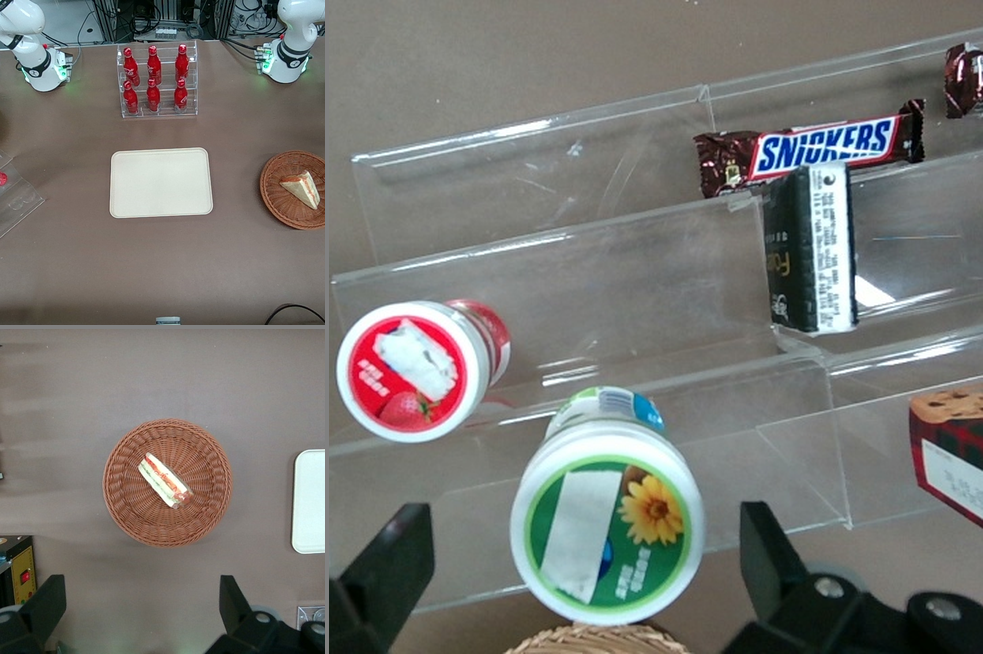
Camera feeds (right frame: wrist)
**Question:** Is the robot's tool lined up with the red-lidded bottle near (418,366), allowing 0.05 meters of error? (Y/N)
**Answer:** N

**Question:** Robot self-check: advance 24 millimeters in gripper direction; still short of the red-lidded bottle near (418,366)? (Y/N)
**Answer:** Y

